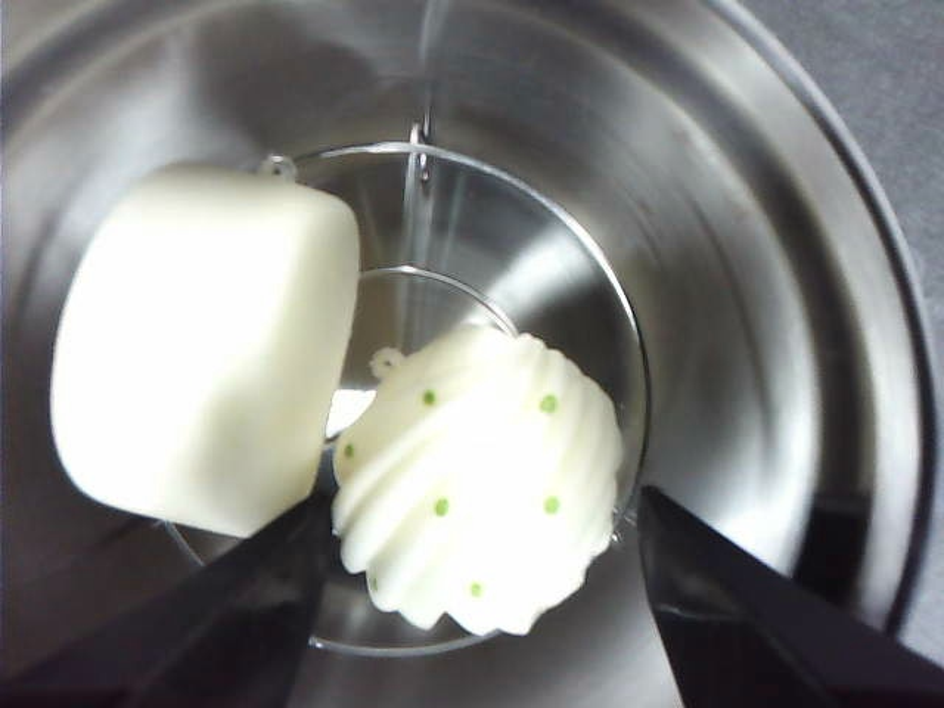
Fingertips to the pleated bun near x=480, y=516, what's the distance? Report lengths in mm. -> 16
